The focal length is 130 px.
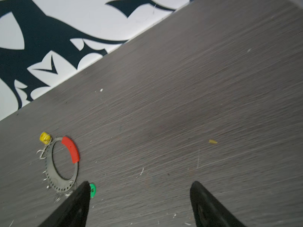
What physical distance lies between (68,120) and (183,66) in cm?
30.8

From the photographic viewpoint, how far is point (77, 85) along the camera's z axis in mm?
359

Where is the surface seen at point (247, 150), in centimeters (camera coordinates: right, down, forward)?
(12.9, 4.7, 18.4)

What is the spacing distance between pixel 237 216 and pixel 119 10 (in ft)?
1.44

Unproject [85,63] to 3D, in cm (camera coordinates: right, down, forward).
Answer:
(-21.8, -15.5, 40.3)

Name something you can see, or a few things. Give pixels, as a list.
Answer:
- green tag (92,190)
- keyring (49,166)

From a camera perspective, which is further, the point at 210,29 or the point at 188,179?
the point at 210,29

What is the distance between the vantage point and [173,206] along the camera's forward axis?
0.18 m

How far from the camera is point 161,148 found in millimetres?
220

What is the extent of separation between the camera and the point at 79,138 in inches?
11.19

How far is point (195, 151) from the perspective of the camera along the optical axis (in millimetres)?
202

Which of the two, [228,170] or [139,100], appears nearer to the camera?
[228,170]

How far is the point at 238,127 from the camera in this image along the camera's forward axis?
7.76 inches

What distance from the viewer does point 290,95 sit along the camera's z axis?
0.19 metres

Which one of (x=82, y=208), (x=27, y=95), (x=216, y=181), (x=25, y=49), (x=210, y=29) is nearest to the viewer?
(x=82, y=208)

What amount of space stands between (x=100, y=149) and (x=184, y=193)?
0.568ft

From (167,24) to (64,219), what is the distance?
1.255 ft

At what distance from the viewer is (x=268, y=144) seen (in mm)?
180
